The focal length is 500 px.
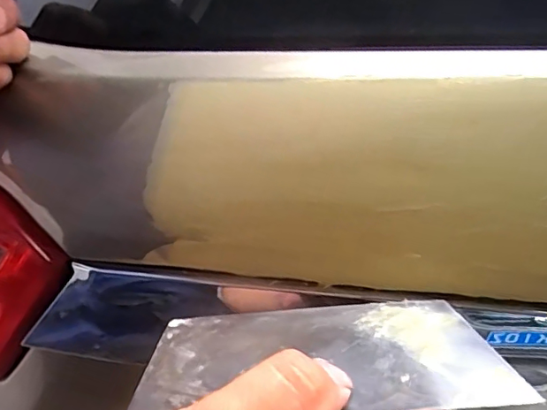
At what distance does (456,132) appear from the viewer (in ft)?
0.74

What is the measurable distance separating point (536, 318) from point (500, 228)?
0.05 meters

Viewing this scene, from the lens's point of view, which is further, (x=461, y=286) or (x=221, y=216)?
(x=221, y=216)

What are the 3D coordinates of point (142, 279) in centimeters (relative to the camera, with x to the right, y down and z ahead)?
(-7.1, 4.1, 28.0)

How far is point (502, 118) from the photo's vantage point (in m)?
0.22

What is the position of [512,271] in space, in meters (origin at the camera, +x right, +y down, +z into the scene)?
(0.109, 0.030, 0.219)

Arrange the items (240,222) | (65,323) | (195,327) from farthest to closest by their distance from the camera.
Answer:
1. (65,323)
2. (240,222)
3. (195,327)

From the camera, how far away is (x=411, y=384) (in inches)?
6.70

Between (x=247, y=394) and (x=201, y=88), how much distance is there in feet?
0.57

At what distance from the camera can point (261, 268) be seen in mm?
257

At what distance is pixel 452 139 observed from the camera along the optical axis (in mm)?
227

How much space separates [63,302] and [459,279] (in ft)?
0.71

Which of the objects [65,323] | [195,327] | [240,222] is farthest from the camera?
[65,323]

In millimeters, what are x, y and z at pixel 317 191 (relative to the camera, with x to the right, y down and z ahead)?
(21, -7, 241)

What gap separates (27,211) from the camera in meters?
0.30

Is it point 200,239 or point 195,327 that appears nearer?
point 195,327

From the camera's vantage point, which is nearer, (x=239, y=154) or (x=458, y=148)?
(x=458, y=148)

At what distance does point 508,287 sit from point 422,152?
7.4cm

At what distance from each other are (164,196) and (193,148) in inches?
1.16

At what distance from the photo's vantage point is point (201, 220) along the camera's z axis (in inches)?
10.28

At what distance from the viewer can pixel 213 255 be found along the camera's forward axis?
263mm

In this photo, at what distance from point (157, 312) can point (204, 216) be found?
0.07 meters

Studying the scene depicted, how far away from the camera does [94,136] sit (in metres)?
0.32
